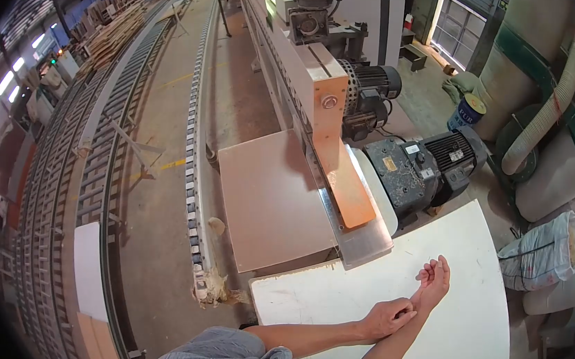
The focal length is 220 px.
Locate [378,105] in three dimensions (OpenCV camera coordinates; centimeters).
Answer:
(33.8, -27.4, 71.2)

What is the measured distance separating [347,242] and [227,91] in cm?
231.9

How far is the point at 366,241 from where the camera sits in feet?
1.619

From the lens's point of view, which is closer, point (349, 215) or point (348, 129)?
point (349, 215)

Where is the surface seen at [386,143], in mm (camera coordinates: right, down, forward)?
(329, -117, 651)

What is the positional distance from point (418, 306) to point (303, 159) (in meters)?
0.510

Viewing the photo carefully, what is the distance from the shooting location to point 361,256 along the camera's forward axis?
0.488m

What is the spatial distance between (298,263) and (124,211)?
2114 mm

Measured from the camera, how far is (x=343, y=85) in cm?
43.0

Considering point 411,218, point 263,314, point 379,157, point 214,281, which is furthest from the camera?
point 411,218

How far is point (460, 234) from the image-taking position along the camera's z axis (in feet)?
1.559

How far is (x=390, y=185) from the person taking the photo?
0.580m

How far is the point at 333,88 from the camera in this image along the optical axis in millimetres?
429

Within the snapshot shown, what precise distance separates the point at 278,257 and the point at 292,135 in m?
0.371

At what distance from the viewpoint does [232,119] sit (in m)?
2.040

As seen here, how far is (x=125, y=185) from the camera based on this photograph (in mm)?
1866

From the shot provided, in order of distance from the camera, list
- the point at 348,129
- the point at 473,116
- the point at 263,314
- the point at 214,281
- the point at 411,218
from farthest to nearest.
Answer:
the point at 473,116 → the point at 411,218 → the point at 348,129 → the point at 214,281 → the point at 263,314

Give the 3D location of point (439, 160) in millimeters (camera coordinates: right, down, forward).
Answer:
(545, -62, 628)

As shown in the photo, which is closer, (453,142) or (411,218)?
(453,142)

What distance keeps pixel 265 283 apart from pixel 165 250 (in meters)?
1.293

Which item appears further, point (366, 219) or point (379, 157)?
point (379, 157)

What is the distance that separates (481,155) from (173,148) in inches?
103.23

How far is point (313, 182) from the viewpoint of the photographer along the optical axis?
0.585 m
